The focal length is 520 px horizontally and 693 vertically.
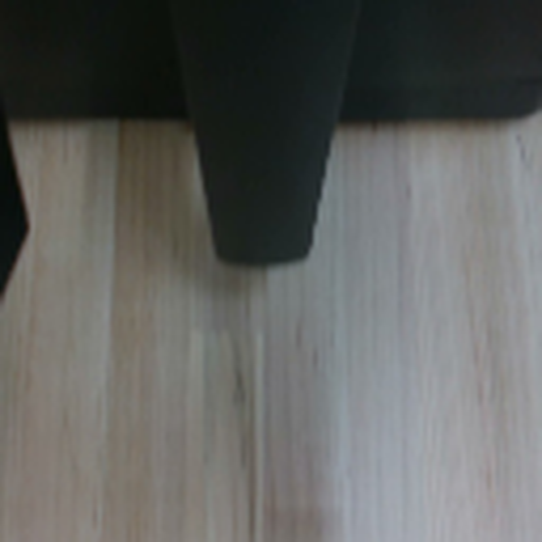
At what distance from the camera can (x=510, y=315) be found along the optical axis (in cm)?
22.1

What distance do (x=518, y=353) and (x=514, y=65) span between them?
87mm

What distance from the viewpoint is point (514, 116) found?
0.231 m

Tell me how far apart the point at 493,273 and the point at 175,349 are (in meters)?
0.136

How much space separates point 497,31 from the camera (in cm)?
19.2

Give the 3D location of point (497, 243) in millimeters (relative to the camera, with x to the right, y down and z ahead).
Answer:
(97, -8, 226)

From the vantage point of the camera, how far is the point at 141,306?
217 millimetres

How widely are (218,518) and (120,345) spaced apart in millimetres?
65

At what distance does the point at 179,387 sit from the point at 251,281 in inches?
1.73

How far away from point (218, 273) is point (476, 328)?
109 mm

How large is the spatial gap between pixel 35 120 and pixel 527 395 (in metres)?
0.225

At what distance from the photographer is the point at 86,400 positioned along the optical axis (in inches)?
8.29

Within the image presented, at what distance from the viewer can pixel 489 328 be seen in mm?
220

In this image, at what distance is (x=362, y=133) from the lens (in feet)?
0.764

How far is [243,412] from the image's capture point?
211mm

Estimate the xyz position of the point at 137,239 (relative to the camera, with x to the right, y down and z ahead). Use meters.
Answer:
(-0.057, -0.010, 0.222)

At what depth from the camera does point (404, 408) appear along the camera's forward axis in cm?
21.3

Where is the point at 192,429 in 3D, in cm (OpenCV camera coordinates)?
(-3.2, 4.8, 20.9)
